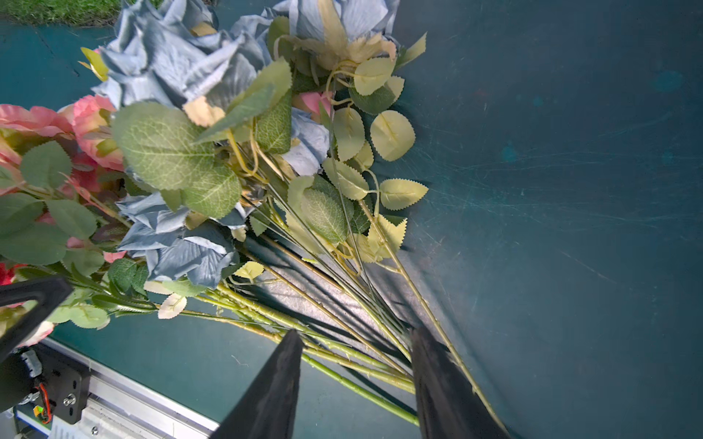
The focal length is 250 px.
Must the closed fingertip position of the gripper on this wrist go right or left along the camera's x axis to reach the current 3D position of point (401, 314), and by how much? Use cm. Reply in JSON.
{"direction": "right", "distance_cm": 4.7}

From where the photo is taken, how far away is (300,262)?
0.250 meters

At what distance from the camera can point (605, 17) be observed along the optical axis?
0.195 metres

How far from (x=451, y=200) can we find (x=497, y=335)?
0.380 ft

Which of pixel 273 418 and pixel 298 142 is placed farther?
pixel 298 142

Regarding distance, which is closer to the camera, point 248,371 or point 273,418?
point 273,418

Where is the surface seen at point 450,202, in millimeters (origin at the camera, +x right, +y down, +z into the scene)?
(90, -5, 222)

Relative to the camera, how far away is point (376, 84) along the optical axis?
0.190 meters

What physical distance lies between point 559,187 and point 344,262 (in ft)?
0.619

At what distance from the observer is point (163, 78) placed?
0.382 ft

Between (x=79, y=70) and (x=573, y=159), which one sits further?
(x=79, y=70)

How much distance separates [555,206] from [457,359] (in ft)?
0.483

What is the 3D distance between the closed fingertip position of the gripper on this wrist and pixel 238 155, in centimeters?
10.8

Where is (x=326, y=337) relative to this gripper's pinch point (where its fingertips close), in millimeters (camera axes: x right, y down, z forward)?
(-25, 71, 151)

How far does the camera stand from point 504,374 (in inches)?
8.36

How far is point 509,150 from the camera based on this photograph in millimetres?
211

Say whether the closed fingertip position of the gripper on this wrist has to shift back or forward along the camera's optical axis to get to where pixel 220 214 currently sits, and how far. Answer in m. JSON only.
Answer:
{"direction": "forward", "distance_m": 0.056}

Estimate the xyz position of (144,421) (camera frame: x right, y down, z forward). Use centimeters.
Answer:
(-25.3, 24.6, 30.2)

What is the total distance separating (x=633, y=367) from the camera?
19.2 cm

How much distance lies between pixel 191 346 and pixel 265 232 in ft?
0.525

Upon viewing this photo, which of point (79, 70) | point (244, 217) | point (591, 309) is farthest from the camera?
point (79, 70)

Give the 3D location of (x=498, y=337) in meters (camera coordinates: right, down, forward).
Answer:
(0.128, 0.105, 0.213)

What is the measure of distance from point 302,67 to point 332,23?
0.035 meters

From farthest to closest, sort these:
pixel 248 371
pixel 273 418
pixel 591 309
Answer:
pixel 248 371
pixel 591 309
pixel 273 418

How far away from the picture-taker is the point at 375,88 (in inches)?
7.58

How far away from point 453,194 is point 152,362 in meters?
0.390

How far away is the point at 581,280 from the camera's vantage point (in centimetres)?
20.0
